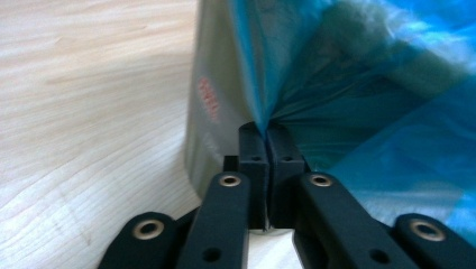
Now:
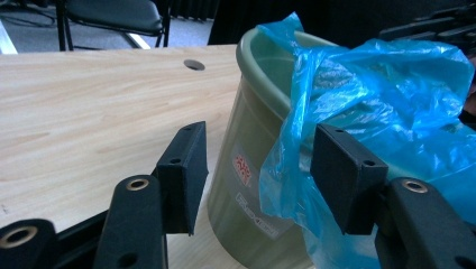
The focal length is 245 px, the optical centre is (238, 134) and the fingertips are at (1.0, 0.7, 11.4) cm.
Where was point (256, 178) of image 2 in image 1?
[225, 109]
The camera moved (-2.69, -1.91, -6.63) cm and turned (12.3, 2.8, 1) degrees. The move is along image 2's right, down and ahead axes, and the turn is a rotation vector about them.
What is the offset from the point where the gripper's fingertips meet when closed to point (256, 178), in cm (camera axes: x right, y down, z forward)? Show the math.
In image 1: (225, 109)
Lens distortion: small
Corrected for the turn = (225, 109) rotated by (-12.3, -2.8, -1) degrees = (213, 162)
Shift in x = 213 - 256 = -43 px
Pixels from centre = 213 - 238 = -25 px
Depth = (focal length * move right - pixels from centre * move ahead) / shift = (245 * (-2.69) - (-25) * (-6.63)) / (-43) = (-659.05 - 165.75) / (-43) = -824.8 / (-43) = 19.2 cm
Right of the camera = (x - centre x) * depth / focal length = (256 - 238) * 19.2 / 245 = 1.4 cm
Down from the camera = (y - centre y) * depth / focal length = (178 - 134) * 19.2 / 245 = 3.4 cm
From the fingertips = (right, down, depth) - fingertips = (1.4, 3.4, 19.2) - (1.0, 0.7, 11.4) = (0.4, 2.7, 7.8) cm
Between the fingers? no
